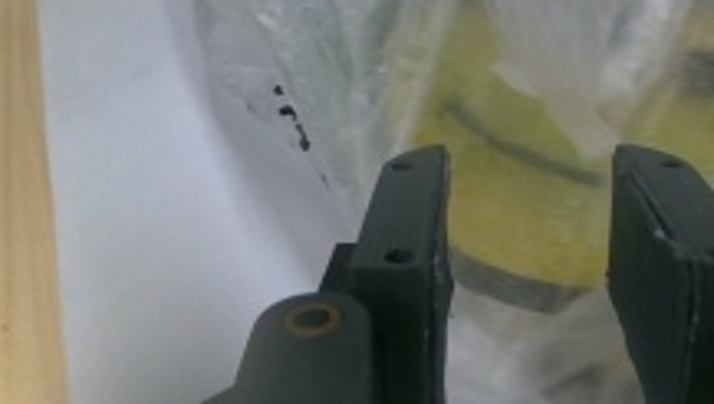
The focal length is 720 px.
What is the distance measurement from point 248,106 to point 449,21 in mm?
68

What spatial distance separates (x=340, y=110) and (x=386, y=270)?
0.265ft

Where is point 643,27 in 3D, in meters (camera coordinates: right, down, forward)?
(0.066, -0.040, 0.156)

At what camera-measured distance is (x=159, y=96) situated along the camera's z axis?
21.2 centimetres

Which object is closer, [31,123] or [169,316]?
[169,316]

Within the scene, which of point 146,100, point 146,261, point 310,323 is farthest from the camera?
point 146,100

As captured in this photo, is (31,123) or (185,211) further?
(31,123)

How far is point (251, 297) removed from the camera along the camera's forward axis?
0.169 meters

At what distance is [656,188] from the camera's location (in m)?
0.085

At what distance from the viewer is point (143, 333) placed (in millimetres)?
170

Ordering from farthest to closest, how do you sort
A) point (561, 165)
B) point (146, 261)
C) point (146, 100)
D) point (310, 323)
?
point (146, 100) > point (146, 261) > point (561, 165) > point (310, 323)

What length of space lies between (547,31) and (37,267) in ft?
0.493

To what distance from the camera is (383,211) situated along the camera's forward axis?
89mm

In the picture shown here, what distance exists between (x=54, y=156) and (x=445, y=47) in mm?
116

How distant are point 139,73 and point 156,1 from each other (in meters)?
0.031

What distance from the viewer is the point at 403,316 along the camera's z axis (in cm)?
7.7

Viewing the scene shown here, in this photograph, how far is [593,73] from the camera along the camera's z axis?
0.155 meters

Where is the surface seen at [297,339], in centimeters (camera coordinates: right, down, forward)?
(-0.5, 1.3, 7.0)

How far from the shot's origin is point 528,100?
15.6cm

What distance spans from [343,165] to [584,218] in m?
0.052

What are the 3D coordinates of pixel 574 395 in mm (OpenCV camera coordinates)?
(36, 33, 118)

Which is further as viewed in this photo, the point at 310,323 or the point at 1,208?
the point at 1,208

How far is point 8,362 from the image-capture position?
197 mm
